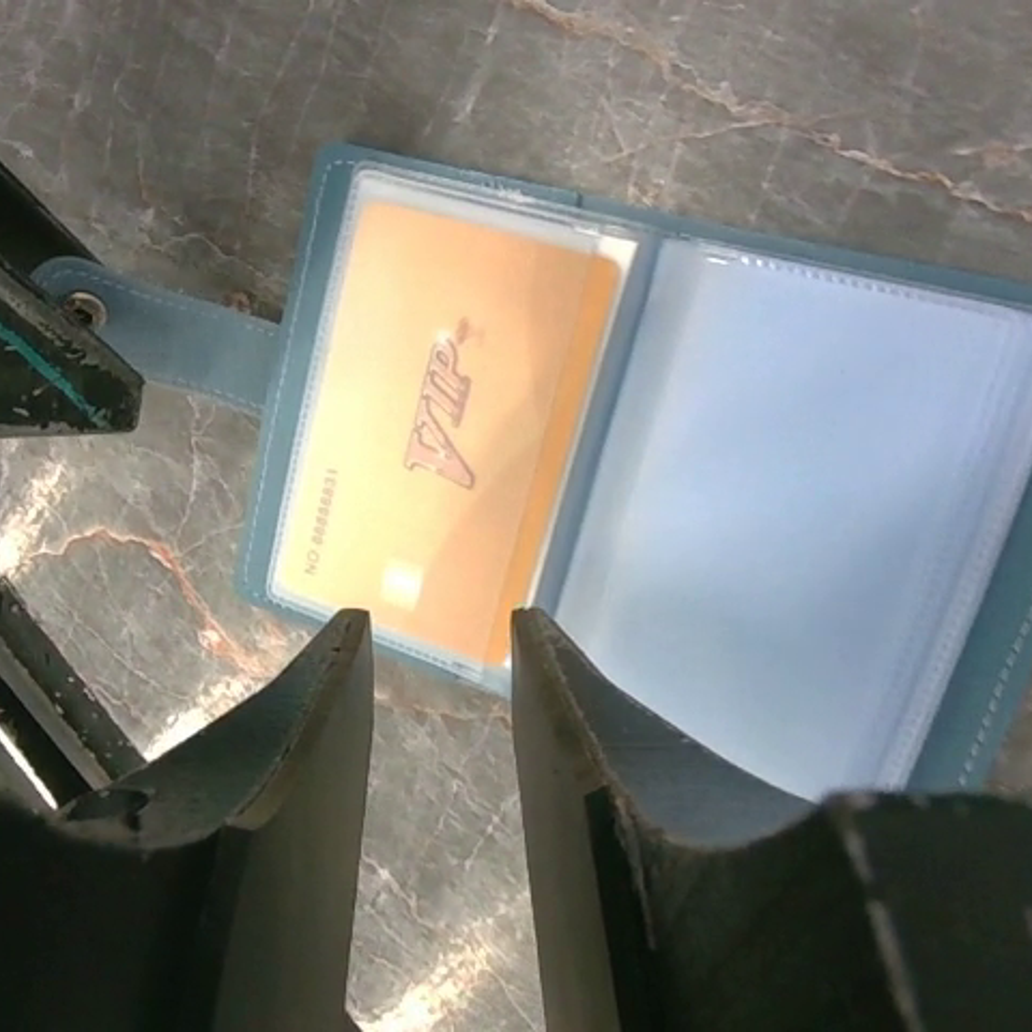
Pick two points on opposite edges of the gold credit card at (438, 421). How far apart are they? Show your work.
Physical size ≈ 5.6 cm
Edges: (314, 385), (566, 458)
Apparent size = √((566 − 314)² + (458 − 385)²) = 262 px
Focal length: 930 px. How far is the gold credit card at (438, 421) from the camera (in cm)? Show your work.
Depth = focal length × physical size / apparent size = 930 × 5.6 / 262 = 19.9 cm
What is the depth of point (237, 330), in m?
0.216
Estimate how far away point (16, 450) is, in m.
0.254
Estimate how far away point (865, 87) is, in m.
0.162
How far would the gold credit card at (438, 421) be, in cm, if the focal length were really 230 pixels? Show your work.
Depth = focal length × physical size / apparent size = 230 × 5.6 / 262 = 4.9 cm
